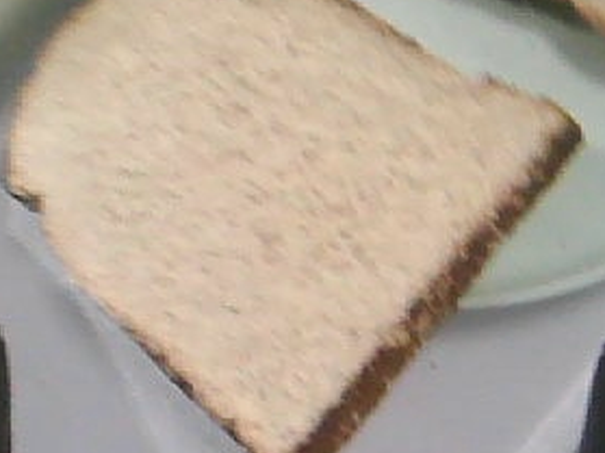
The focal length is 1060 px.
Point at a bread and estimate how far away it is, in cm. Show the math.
Position in the image: (274, 187)
Edges: (127, 328), (376, 20)
Size in the image = √((376 − 127)² + (328 − 20)²) = 396 px
Real size ≈ 10.3 cm
Depth = focal length × real size / size in the image = 1060 × 10.3 / 396 = 27.6 cm
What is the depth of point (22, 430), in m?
0.308
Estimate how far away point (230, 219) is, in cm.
27.7
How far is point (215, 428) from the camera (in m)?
0.292
